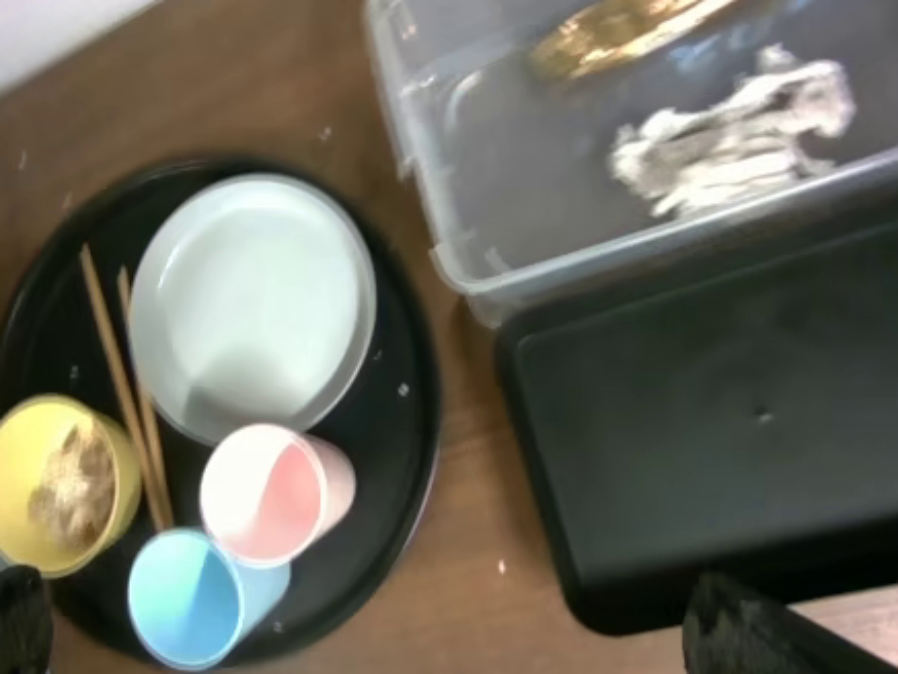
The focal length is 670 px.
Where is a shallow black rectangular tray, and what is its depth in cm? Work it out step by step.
Location: (769, 401)
Opposite edges: (753, 242), (824, 594)
Span in the image = √((824 - 753)² + (594 - 242)²) = 359 px
Physical span ≈ 19.7 cm
Depth = focal length × physical span / span in the image = 670 × 19.7 / 359 = 36.8 cm
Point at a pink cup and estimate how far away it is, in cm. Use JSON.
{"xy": [280, 477], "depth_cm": 41.1}
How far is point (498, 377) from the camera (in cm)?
42.6
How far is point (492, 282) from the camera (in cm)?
33.0
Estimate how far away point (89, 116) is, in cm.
54.8
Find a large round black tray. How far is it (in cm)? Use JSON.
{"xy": [381, 424], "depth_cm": 44.3}
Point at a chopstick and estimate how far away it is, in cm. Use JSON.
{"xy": [89, 266], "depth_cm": 52.4}
